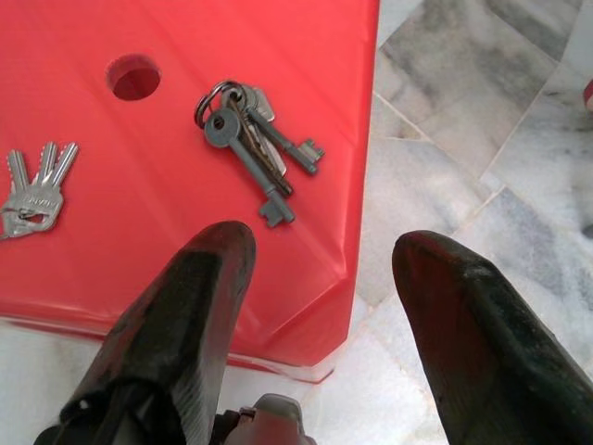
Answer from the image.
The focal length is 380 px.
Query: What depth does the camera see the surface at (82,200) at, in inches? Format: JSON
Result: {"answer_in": 7.1}
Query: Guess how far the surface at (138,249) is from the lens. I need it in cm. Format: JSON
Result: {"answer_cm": 16.9}
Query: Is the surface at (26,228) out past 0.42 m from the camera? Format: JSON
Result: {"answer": false}
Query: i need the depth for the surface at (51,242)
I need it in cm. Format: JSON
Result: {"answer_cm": 17.3}
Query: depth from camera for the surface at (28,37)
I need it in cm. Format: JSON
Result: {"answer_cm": 21.8}
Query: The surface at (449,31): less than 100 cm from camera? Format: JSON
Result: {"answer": true}
